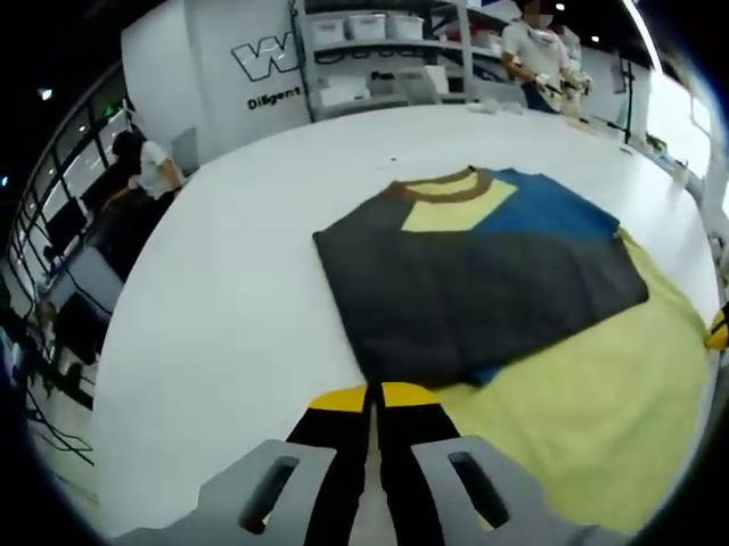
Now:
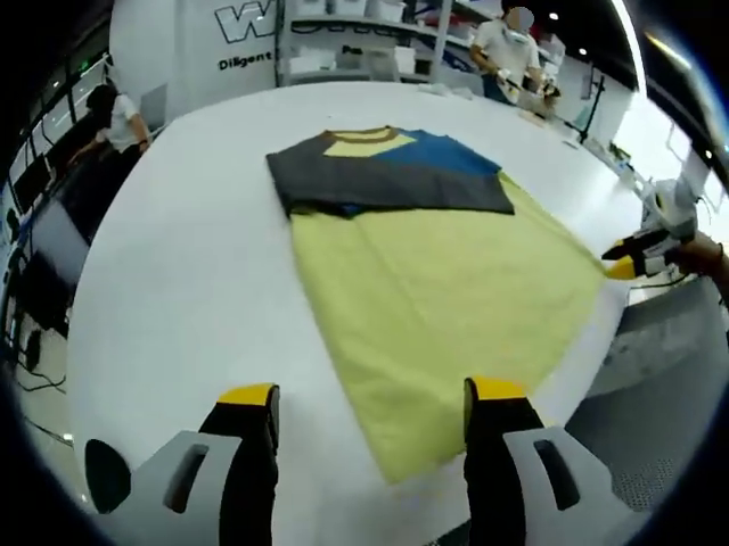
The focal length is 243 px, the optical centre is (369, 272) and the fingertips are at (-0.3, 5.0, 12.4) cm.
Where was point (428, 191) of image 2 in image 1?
[573, 293]
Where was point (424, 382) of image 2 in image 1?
out of view
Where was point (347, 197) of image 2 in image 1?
[476, 345]
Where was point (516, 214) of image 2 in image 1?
[650, 297]
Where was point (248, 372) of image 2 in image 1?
out of view
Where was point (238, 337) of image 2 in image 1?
out of view
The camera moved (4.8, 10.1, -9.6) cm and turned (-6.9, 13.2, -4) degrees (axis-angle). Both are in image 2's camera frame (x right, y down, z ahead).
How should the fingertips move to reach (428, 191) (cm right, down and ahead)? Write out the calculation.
In image 1: (573, 293)
Lens distortion: too large to triangulate
Depth ≈ 26.1 cm
Right of the camera ≈ 6.8 cm
Down from the camera ≈ -9.3 cm
From the fingertips = (right, down, depth) - fingertips = (6.8, -9.3, 26.1) - (-0.3, 5.0, 12.4) = (7.1, -14.3, 13.7) cm
Between the fingers? no
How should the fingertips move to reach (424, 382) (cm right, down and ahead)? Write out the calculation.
In image 1: out of view, so can't triangulate
Depth ≈ 13.9 cm
Right of the camera ≈ 3.4 cm
Down from the camera ≈ 7.0 cm
From the fingertips = (right, down, depth) - fingertips = (3.4, 7.0, 13.9) - (-0.3, 5.0, 12.4) = (3.7, 2.0, 1.5) cm
Between the fingers? no
